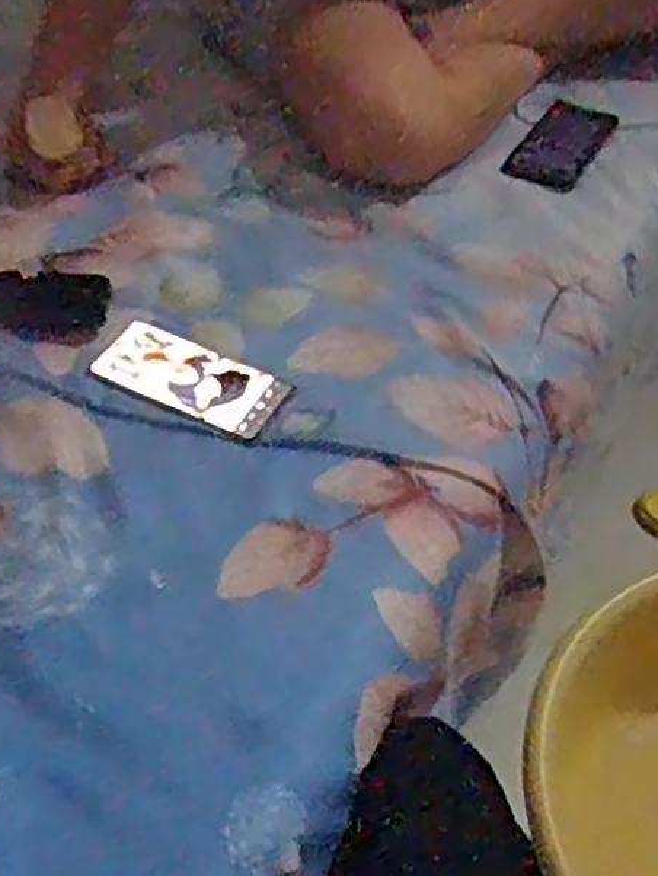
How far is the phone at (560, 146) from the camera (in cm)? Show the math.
Edge pixels: (500, 170), (618, 119)
Physical span across the view: about 14.1 cm
Span in pixels = sqrt((618 - 500)^2 + (170 - 119)^2) = 129 px
Focal length: about 970 px
Depth = focal length * physical span / span in pixels = 970 * 14.1 / 129 = 106.0 cm
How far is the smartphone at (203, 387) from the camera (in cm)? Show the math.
Edge pixels: (108, 345), (275, 416)
Physical span across the view: about 15.1 cm
Span in pixels = sqrt((275 - 108)^2 + (416 - 345)^2) = 181 px
Depth = focal length * physical span / span in pixels = 970 * 15.1 / 181 = 80.9 cm
